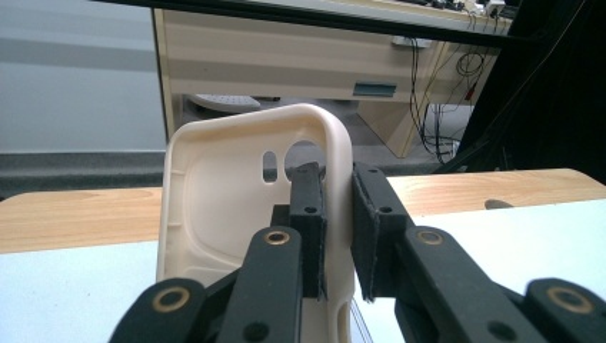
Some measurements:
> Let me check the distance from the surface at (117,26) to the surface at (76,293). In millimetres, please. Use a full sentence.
The distance of the surface at (117,26) from the surface at (76,293) is about 1085 mm.
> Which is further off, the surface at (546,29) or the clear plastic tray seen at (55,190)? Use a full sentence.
No clear plastic tray in view, so I can't say.
